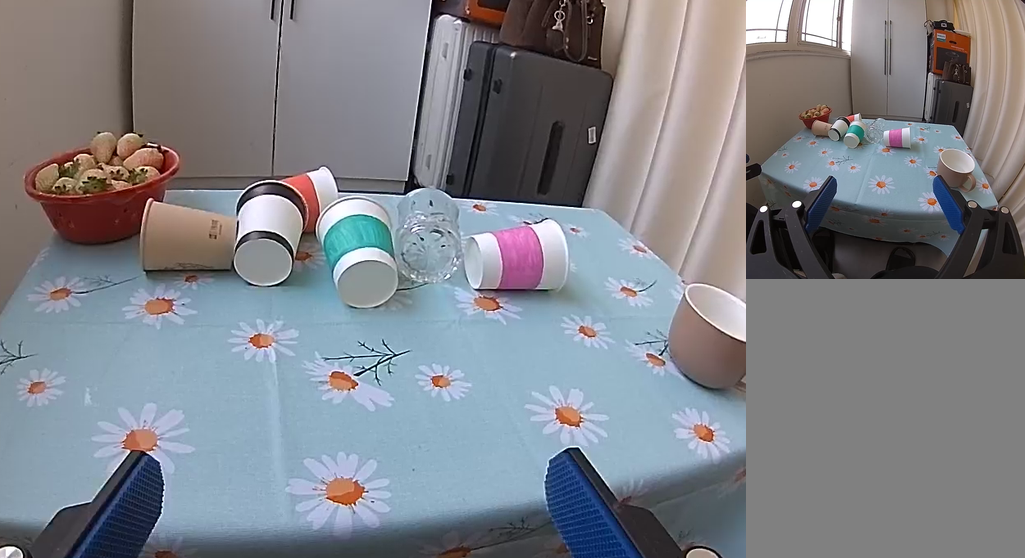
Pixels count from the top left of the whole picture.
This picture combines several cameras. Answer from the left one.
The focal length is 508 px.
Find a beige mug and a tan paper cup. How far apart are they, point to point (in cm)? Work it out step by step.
Beige mug: pixel (717, 337), depth ≈ 36.6 cm
Tan paper cup: pixel (185, 236), depth ≈ 44.2 cm
Gap across the image ≈ 48.3 cm
Depth gap = 44.2 − 36.6 = 7.6 cm
Total distance = √(gap across the image² + depth gap²) = √(48.3² + 7.6²) = 48.9 cm
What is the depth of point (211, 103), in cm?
158.9
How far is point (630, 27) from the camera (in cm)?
110.9
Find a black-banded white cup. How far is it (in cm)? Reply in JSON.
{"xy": [266, 240], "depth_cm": 43.7}
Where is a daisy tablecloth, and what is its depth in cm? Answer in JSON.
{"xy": [273, 393], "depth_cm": 35.4}
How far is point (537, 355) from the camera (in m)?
0.424
